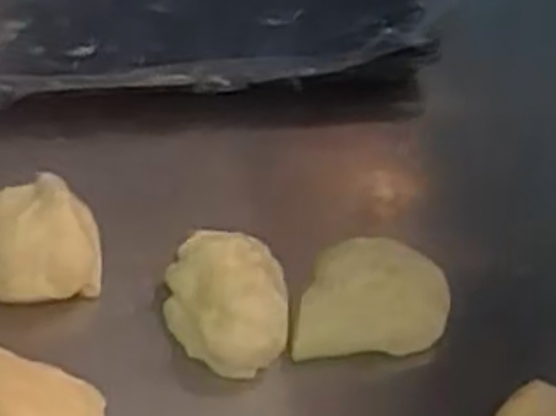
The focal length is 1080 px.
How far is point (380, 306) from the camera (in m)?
0.74
